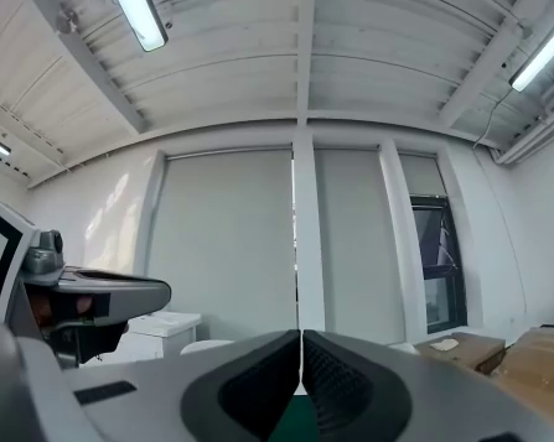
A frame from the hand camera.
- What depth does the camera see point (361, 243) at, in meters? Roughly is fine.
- 1.64 meters
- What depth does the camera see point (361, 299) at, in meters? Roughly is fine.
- 1.47 meters
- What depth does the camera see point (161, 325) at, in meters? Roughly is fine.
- 1.05 meters
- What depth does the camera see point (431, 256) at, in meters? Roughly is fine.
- 1.64 meters
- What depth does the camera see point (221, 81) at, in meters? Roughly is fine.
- 1.62 meters
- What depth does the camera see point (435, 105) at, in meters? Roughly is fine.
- 1.55 meters
